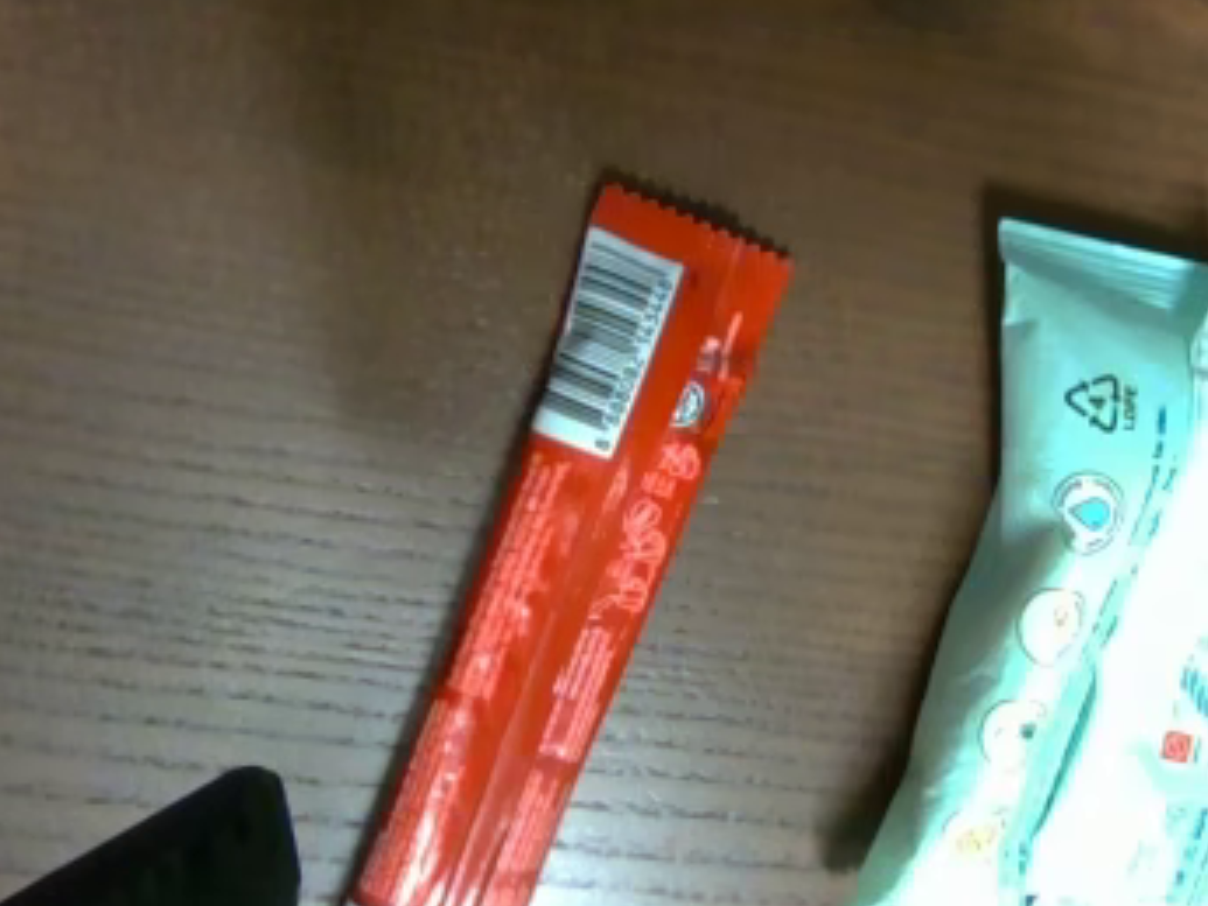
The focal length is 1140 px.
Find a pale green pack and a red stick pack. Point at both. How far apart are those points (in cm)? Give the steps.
Pale green pack: at (1202, 400), depth ≈ 18.2 cm
Red stick pack: at (681, 281), depth ≈ 18.0 cm
Gap in the image plane ≈ 8.5 cm
Depth gap = 18.2 - 18.0 = 0.2 cm
Total distance = sqrt(gap in the image plane^2 + depth gap^2) = sqrt(8.5^2 + 0.2^2) = 8.5 cm
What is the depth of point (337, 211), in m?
0.17
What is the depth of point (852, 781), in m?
0.21
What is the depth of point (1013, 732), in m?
0.18
